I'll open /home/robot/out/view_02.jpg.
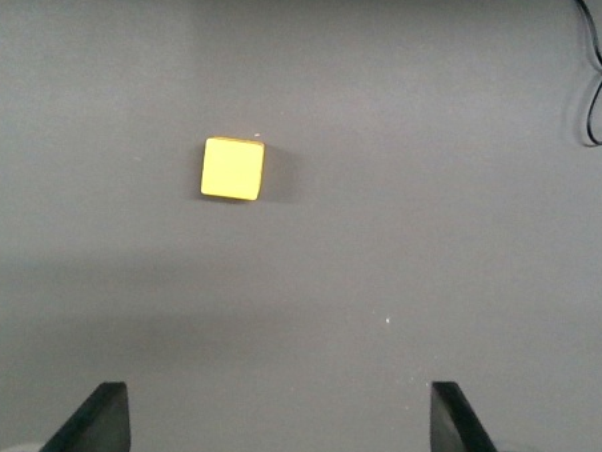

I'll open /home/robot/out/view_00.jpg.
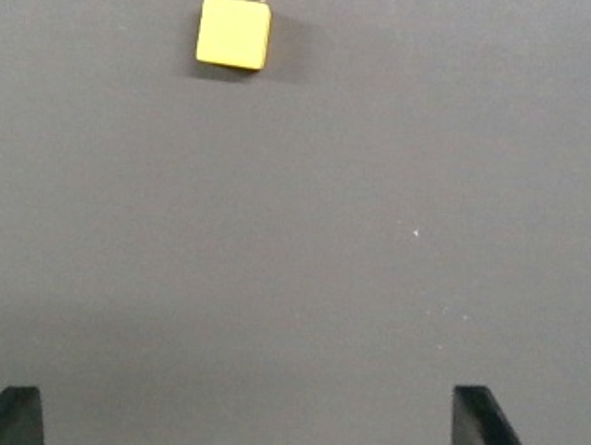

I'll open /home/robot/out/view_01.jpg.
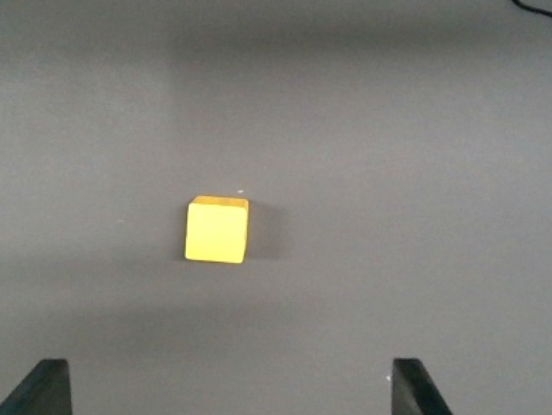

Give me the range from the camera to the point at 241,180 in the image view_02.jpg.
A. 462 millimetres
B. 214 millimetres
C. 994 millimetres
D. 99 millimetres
A. 462 millimetres
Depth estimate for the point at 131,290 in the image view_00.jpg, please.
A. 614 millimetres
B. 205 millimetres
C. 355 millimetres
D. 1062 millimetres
A. 614 millimetres
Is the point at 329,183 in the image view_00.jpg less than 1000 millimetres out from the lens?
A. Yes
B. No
A. Yes
